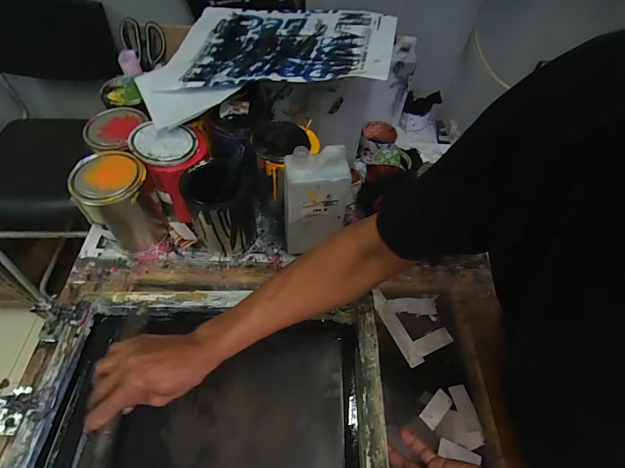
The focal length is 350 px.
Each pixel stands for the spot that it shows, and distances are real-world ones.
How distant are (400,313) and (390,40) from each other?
50.9 centimetres

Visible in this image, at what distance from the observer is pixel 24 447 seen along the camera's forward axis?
1.361 ft

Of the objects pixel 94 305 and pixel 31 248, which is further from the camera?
pixel 31 248

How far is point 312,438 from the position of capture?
0.46m

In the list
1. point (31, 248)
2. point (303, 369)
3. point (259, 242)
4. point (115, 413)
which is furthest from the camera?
point (31, 248)

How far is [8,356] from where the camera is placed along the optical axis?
1.20 metres

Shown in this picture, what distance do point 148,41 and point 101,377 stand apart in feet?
2.11

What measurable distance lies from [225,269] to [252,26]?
0.51 meters

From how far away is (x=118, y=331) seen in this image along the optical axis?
0.53 meters

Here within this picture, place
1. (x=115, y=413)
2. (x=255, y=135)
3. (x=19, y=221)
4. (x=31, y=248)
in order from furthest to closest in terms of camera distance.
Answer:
1. (x=31, y=248)
2. (x=19, y=221)
3. (x=255, y=135)
4. (x=115, y=413)

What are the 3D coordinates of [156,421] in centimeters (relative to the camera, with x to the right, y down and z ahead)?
(-21.1, 25.3, 46.6)

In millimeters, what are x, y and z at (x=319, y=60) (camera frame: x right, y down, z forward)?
(13, -303, 603)

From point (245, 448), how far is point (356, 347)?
19.8 cm

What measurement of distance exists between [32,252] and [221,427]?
952mm

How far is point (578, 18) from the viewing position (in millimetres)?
813

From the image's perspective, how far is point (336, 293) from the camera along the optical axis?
16.54 inches

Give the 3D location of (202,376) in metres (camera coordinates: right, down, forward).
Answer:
(-0.130, 0.168, 0.407)

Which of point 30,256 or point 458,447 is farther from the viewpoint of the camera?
point 30,256

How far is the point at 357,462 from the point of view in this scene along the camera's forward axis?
17.21 inches

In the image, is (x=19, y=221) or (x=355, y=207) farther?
(x=19, y=221)

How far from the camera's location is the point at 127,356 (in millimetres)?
390

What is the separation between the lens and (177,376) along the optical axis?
39.0 centimetres

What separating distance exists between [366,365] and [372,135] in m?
0.55
